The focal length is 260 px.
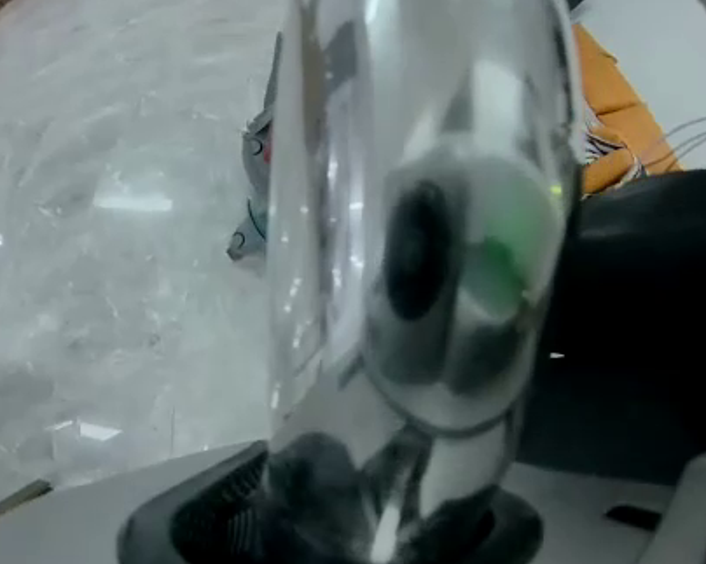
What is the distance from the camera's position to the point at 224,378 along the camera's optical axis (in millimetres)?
637

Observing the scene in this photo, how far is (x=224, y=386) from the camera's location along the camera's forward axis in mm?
631

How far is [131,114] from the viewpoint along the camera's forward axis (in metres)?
0.715

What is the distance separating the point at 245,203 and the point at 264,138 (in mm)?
368

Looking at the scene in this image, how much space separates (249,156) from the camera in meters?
0.465

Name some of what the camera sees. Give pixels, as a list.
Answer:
- metal wand (408,131)

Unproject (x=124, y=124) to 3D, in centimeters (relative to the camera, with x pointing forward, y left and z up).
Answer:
(69.7, 79.5, 60.4)

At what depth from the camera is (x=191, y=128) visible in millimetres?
778

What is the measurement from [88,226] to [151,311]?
0.368 meters

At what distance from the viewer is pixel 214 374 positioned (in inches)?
24.78

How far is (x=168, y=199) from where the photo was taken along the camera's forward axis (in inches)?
27.48

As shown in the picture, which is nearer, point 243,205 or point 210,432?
point 210,432

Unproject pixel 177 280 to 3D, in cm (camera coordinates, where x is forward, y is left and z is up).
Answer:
(65.5, 49.3, 1.6)

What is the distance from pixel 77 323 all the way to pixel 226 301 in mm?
462

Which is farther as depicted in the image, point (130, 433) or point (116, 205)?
point (116, 205)

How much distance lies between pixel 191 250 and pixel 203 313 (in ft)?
0.629

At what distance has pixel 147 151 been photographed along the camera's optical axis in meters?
0.707
